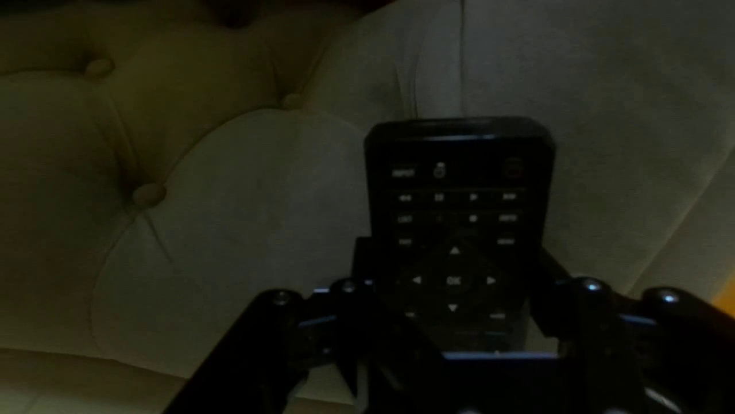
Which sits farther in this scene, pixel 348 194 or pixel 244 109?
pixel 244 109

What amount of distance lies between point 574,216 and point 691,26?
72mm

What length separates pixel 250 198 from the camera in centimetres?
23.9

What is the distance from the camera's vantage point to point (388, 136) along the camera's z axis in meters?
0.130

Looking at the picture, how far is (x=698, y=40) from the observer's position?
131 millimetres

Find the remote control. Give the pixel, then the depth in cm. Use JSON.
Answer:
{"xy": [456, 230], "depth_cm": 14.1}

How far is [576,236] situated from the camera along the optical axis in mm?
170

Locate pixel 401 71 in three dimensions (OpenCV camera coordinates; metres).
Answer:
(0.020, -0.086, 0.263)

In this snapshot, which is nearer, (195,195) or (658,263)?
(658,263)

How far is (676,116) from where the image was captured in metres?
0.142

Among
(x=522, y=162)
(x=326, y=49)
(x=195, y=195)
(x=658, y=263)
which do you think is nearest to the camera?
(x=522, y=162)

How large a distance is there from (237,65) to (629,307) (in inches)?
11.83

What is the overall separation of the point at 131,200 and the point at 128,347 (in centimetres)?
8.9

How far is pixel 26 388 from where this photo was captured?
28.7cm

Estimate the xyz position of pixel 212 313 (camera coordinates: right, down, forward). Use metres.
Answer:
(-0.080, 0.053, 0.213)

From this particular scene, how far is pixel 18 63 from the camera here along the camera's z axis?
0.306 meters

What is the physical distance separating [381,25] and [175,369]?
26.2 centimetres

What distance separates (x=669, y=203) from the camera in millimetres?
162
